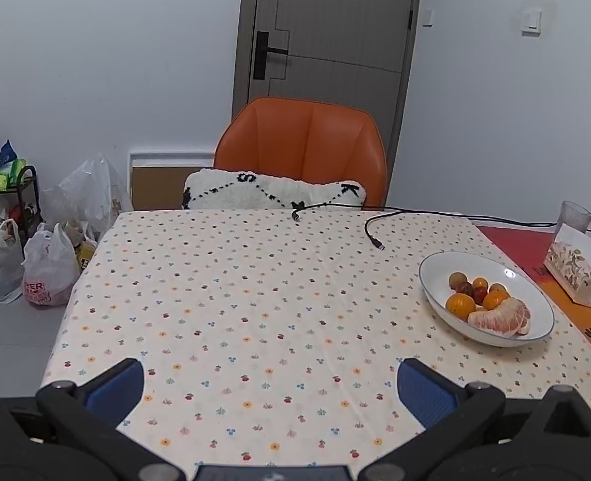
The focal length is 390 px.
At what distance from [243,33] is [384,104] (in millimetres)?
790

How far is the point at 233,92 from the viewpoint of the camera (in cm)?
169.8

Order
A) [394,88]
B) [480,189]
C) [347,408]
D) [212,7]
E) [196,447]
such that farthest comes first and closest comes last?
[394,88] > [212,7] > [480,189] > [347,408] > [196,447]

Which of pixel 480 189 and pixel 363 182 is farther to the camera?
pixel 480 189

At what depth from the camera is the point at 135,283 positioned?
450 mm

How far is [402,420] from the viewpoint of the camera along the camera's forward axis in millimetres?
314

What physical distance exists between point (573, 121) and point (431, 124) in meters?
0.806

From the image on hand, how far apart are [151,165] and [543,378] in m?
1.697

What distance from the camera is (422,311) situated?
1.549 feet

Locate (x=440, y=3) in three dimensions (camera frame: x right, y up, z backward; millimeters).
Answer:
(695, 1131, -1489)

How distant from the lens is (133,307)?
16.10 inches

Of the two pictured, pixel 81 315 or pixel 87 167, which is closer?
pixel 81 315

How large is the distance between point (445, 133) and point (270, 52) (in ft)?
2.860

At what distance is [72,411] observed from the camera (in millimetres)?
71

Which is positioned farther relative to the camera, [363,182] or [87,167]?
[87,167]

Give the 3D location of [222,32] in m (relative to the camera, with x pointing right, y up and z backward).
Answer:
(-0.315, 0.954, -1.563)

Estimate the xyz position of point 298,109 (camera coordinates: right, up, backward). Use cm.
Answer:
(1.2, 38.1, -107.8)

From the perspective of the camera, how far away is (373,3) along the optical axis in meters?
1.627

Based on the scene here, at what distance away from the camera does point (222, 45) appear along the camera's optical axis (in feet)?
5.214

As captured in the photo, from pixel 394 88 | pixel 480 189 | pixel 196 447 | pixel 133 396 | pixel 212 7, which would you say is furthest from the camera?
pixel 394 88

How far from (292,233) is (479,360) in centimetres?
35.1

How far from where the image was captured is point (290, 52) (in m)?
1.665

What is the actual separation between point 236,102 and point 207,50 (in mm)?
288
